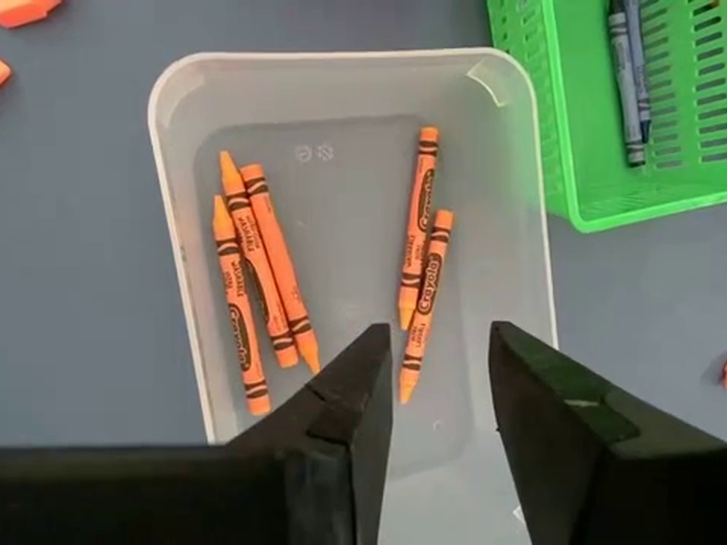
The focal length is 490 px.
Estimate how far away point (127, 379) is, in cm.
19.4
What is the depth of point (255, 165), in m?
0.200
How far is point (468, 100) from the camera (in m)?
0.198
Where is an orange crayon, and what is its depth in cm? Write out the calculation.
Location: (238, 205)
Opposite edges: (221, 152), (291, 365)
Size in pixels = √((291 − 221)² + (365 − 152)²) = 224 px
Real size ≈ 9.2 cm
Depth = focal length × real size ÷ size in pixels = 490 × 9.2 ÷ 224 = 20.1 cm
